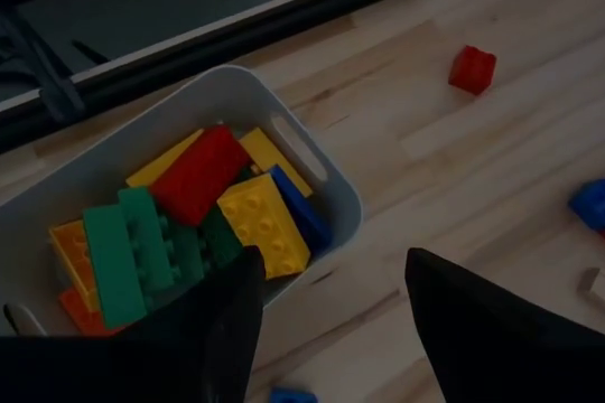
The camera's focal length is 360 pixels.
depth reading for the green brick at (104, 223): 196 millimeters
TCP approach distance the grey bin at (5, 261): 92 millimeters
L/R of the green brick at (104, 223) w.r.t. gripper: left
tool tip to the small blue brick at (599, 203): 315 millimeters
the grey bin left or right of hand: left
